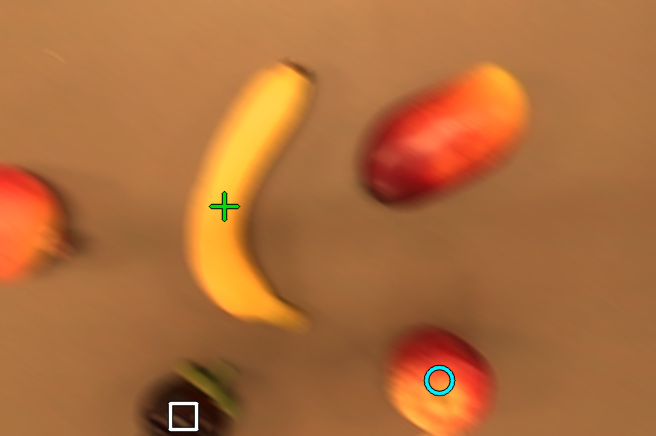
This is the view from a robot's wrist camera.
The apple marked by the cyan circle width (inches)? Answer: 3.0
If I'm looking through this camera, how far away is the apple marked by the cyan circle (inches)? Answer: 21.2
